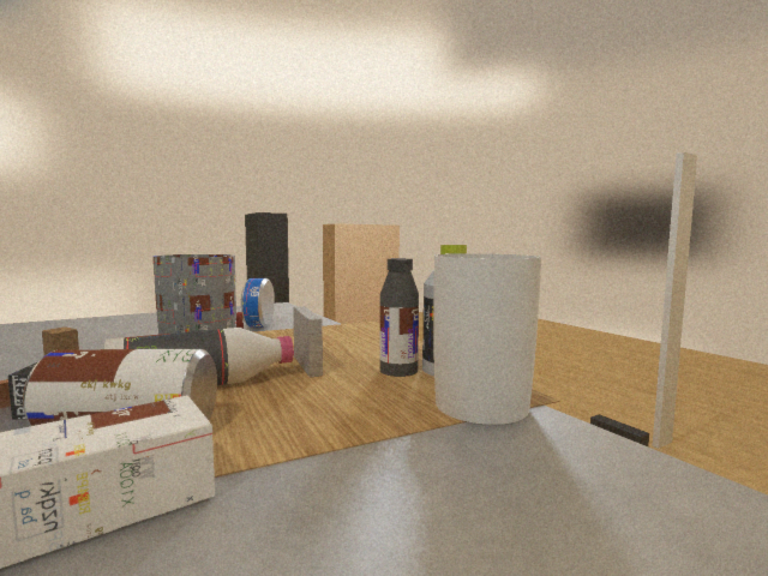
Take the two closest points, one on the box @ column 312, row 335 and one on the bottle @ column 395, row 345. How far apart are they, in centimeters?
6.7
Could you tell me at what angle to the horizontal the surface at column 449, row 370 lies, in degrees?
87
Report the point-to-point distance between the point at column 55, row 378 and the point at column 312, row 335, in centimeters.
23.1
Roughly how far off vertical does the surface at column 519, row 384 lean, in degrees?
3
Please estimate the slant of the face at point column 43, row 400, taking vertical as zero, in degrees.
9
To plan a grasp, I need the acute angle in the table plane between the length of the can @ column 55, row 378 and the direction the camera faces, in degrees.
88
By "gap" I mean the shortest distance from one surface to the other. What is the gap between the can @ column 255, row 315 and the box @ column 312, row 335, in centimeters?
17.8
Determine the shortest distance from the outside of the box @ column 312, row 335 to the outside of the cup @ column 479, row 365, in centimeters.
13.5
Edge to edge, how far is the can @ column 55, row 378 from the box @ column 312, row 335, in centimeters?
12.0
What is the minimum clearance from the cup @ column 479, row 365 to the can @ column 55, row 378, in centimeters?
19.5
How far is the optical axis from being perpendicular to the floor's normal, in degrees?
7
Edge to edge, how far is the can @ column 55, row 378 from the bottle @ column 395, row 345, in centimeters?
18.7
